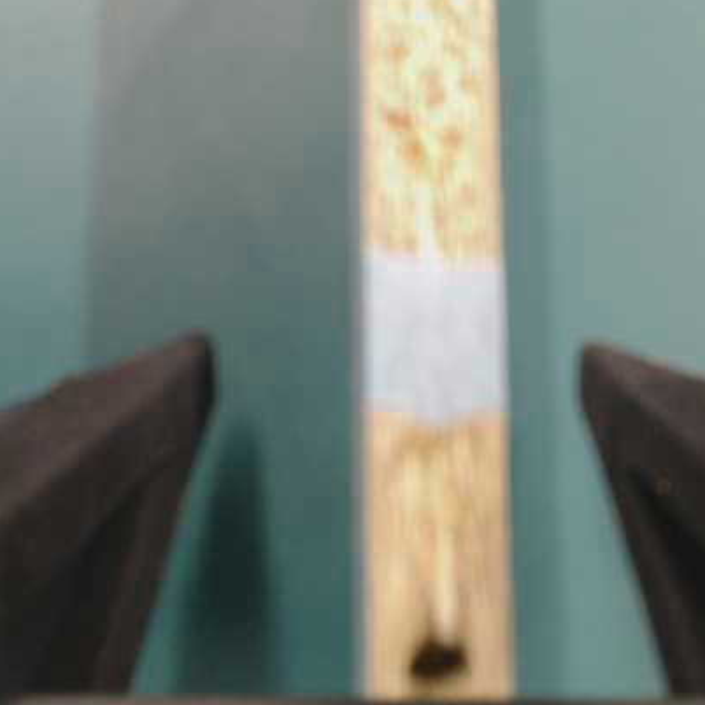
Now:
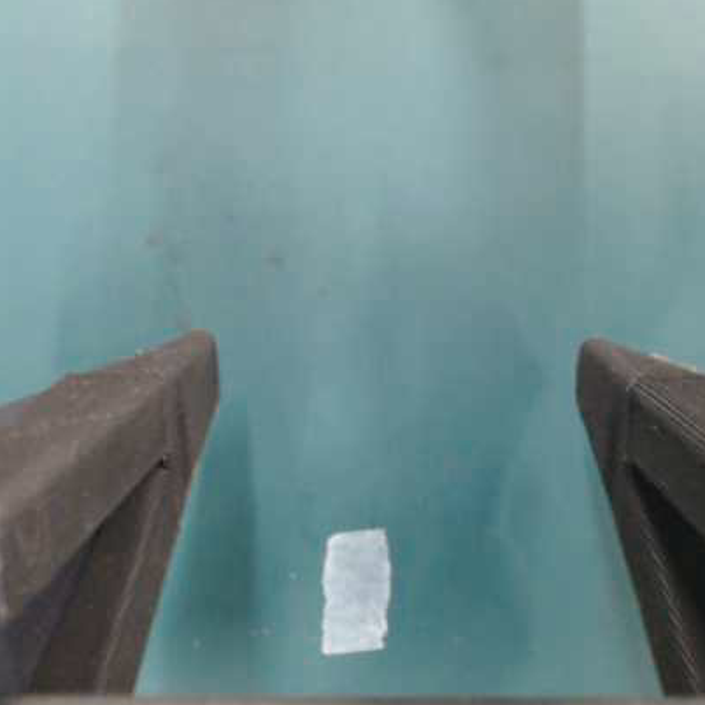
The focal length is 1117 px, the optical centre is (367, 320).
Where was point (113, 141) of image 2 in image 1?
out of view
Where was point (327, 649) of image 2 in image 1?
out of view
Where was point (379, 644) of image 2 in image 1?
out of view
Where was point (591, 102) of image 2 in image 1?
out of view
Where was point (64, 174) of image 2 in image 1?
out of view
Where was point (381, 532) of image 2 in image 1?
out of view
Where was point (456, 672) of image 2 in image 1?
out of view
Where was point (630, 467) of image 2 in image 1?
on the gripper
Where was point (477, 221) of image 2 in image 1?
out of view
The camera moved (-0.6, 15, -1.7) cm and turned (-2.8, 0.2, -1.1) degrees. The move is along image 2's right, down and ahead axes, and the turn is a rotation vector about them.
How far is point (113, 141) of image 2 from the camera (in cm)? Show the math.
Match in image 1: out of view, so can't triangulate
Depth by eye ≈ 17.9 cm
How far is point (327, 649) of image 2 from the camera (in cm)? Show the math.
Match in image 1: out of view, so can't triangulate
Depth by eye ≈ 17.2 cm
